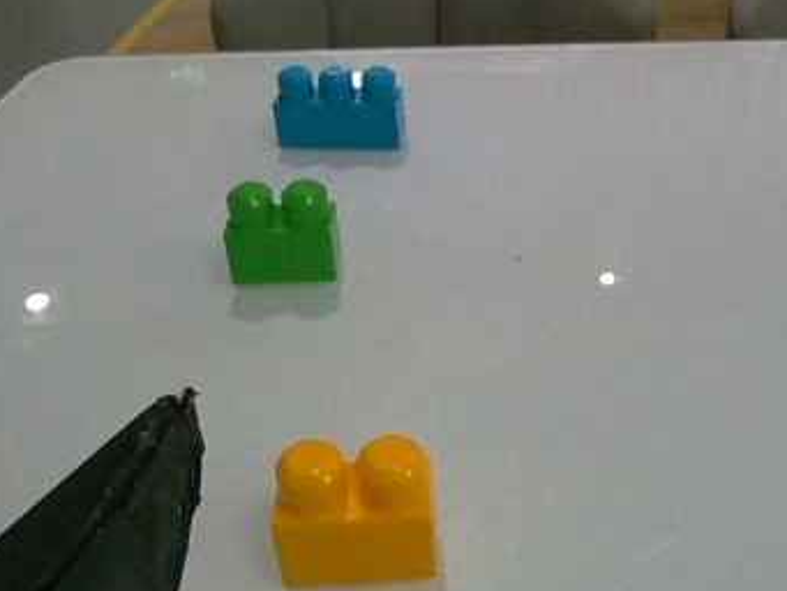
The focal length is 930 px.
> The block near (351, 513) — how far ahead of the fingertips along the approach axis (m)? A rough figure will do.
0.17
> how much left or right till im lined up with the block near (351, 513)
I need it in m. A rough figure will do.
left 0.05
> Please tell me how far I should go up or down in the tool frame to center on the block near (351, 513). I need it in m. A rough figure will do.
down 0.22
